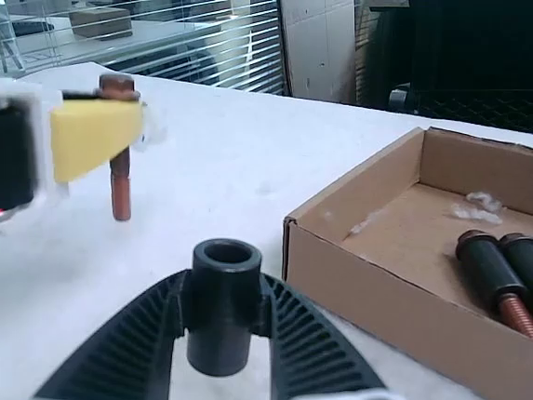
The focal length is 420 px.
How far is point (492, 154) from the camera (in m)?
0.26
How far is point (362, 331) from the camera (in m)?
0.20
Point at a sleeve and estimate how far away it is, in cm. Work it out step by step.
Position in the image: (220, 330)
Edge pixels: (217, 238), (231, 375)
Span in pixels = sqrt((231 - 217)^2 + (375 - 238)^2) = 138 px
Real span: about 4.3 cm
Depth = focal length * real span / span in pixels = 420 * 4.3 / 138 = 13.1 cm
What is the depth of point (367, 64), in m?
1.35
